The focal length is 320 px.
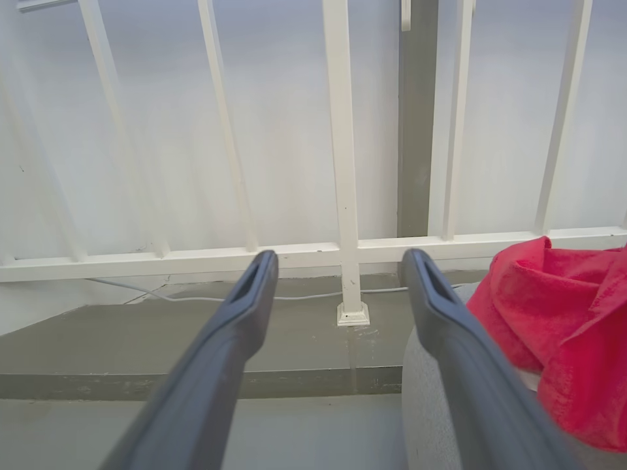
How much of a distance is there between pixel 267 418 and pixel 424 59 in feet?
2.63

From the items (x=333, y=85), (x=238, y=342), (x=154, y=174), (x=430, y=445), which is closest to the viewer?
(x=238, y=342)

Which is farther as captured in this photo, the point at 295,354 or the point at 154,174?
the point at 154,174

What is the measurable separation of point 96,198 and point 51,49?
0.37m

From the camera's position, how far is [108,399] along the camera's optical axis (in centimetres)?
68.1

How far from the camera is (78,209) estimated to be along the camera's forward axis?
0.91m

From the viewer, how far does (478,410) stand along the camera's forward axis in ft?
0.19

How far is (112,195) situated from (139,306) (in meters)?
0.32

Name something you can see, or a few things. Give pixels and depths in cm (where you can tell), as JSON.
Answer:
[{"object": "white railing", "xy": [343, 164], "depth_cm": 58.7}, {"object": "thin cable", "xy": [172, 297]}, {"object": "seat", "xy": [428, 405], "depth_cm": 30.1}]

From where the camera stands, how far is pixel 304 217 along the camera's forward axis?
90.6cm

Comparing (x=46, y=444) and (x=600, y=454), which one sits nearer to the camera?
(x=600, y=454)

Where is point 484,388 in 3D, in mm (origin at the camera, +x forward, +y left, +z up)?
(62, -34, -31)

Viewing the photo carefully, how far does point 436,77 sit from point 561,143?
11.53 inches

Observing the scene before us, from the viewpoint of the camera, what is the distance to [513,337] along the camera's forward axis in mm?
233

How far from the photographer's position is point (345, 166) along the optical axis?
588mm

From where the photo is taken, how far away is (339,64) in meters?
0.52

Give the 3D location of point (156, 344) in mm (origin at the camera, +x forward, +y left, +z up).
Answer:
(726, 349, -246)

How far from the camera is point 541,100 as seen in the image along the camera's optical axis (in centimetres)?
71.2
